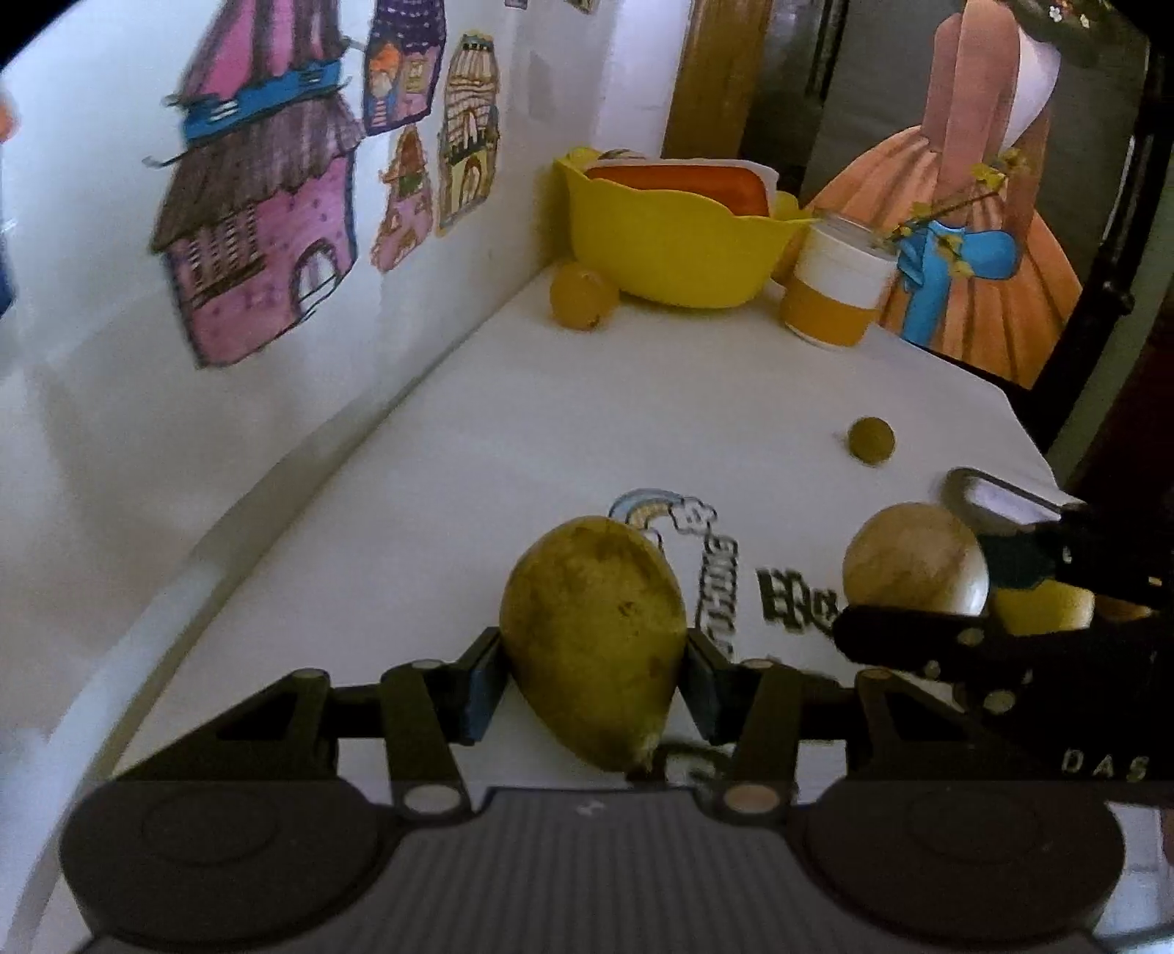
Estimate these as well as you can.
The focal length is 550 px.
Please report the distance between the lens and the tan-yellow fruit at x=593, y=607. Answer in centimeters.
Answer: 12.8 centimeters.
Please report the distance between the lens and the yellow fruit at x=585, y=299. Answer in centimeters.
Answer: 33.4 centimeters.
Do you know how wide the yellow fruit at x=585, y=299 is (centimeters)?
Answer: 4.4 centimeters.
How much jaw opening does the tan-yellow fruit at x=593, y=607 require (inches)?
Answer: 1.9 inches.
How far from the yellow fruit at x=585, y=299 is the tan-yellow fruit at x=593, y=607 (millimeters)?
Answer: 260 millimeters.
